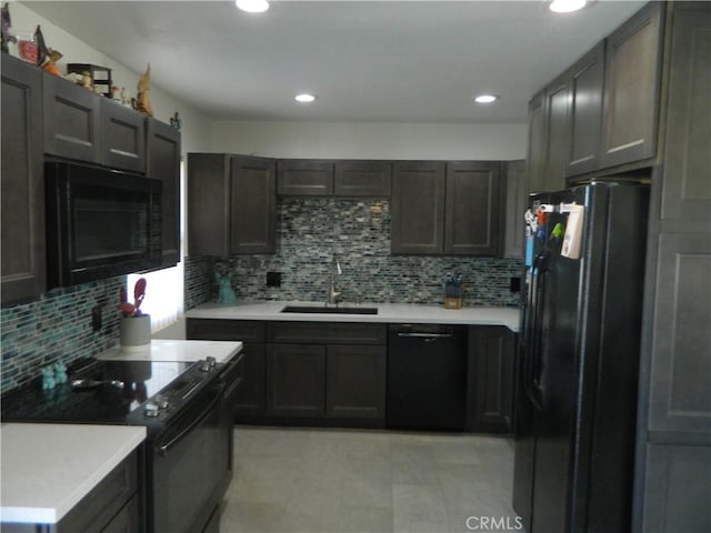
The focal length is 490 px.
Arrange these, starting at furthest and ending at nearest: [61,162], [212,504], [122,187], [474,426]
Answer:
[474,426] > [212,504] > [122,187] > [61,162]

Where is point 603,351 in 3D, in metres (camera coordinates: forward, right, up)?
(1.85, 0.93, -0.32)

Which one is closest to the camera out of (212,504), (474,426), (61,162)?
(61,162)

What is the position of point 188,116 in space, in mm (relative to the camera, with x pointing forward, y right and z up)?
(3629, -1228, 1106)

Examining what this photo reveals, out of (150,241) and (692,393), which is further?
(150,241)

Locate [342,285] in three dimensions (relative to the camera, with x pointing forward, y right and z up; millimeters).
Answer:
(4254, -110, -167)

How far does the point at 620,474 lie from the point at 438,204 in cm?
239

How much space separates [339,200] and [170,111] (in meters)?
1.50

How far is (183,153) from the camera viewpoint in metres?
3.64

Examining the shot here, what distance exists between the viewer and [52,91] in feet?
5.46

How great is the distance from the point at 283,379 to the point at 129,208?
1995 millimetres

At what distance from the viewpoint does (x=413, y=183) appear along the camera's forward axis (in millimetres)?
3887

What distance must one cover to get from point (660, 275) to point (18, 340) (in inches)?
95.0

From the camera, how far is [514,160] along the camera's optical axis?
3828 millimetres

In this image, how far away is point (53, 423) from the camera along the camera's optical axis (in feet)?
5.59

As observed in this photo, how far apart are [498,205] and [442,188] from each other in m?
0.45

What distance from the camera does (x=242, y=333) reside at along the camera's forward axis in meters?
3.69

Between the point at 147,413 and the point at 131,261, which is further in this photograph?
the point at 131,261

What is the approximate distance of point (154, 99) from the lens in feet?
10.1

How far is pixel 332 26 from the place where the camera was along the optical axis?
2.07 m

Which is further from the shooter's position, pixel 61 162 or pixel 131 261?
pixel 131 261

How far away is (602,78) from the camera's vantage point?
2.07 m

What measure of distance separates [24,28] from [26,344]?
4.10 ft
